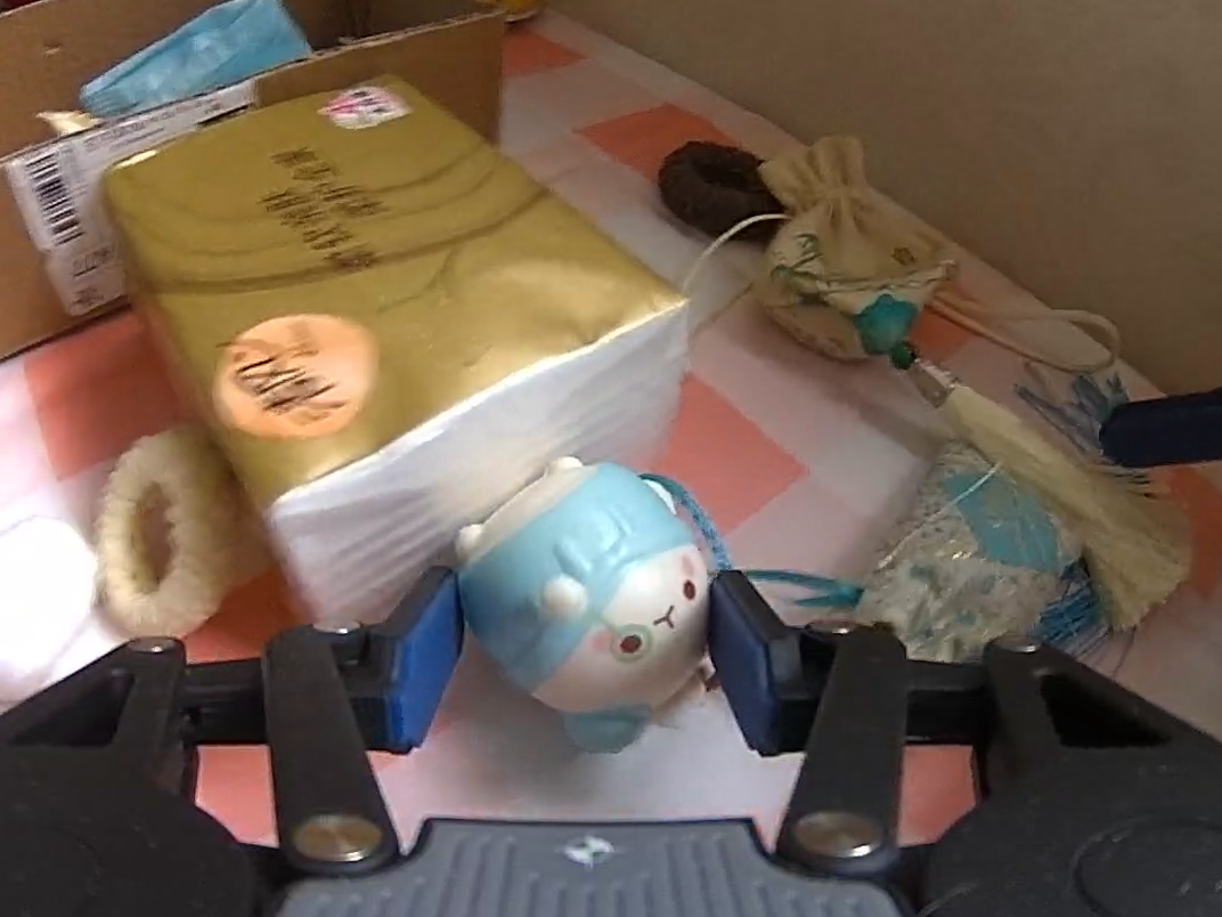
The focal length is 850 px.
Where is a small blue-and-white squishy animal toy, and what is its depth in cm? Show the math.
Position in the image: (610, 602)
Endpoints: (511, 499), (686, 691)
Span in pixels = sqrt((686 - 511)**2 + (691 - 499)**2) = 260 px
Real span ~ 4.7 cm
Depth = focal length * real span / span in pixels = 850 * 4.7 / 260 = 15.4 cm
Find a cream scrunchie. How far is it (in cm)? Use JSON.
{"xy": [160, 540], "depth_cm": 17.6}
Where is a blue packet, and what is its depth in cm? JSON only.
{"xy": [200, 61], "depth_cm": 26.0}
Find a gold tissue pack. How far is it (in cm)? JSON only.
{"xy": [393, 294], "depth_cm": 16.5}
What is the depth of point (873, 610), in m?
0.17
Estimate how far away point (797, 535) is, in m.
0.20
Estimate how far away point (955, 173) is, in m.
0.30
